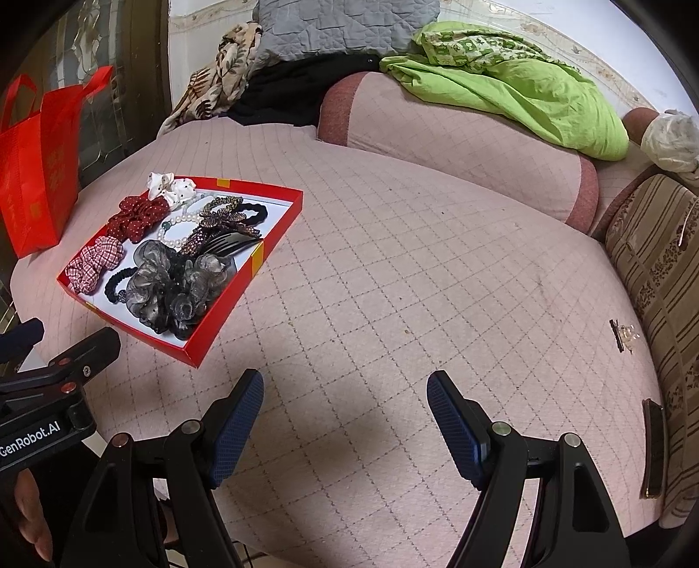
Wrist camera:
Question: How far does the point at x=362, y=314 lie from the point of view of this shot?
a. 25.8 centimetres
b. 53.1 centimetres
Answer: a

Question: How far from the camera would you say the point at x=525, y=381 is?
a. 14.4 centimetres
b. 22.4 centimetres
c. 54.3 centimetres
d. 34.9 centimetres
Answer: b

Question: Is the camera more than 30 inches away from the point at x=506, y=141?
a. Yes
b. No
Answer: b

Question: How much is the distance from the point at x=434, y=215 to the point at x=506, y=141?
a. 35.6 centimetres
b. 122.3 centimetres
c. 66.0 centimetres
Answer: a

